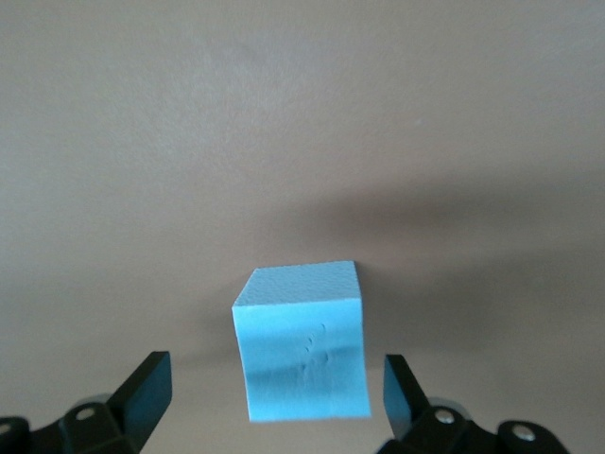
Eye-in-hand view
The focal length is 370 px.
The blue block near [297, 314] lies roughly 3 cm from the fingertips.
